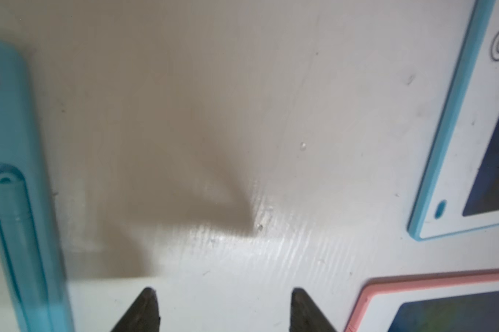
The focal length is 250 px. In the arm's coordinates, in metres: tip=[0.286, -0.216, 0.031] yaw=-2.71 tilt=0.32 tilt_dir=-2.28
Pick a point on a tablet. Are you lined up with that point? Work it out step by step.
Tablet: at (483, 327)
Spot straight below the gripper: (211, 264)
Gap right in the picture ≈ 0.226 m
Gap up in the picture ≈ -0.110 m
Picture right, in the arm's axes = (cos(yaw), sin(yaw)) = (cos(-2.71), sin(-2.71)) = (-0.908, -0.418)
Picture up, in the arm's axes = (-sin(yaw), cos(yaw)) = (0.418, -0.908)
Move = gap right × picture right + gap up × picture up = 0.226 × (-0.908, -0.418) + (-0.110) × (0.418, -0.908) = (-0.251, 0.005) m
New position = tip + move = (0.286, -0.216) + (-0.251, 0.005) = (0.035, -0.211) m
Distance to move = √((-0.251)² + 0.005²) = 0.251 m
Lined up (within 0.02 m)? 0.251 ≥ 0.02, so no
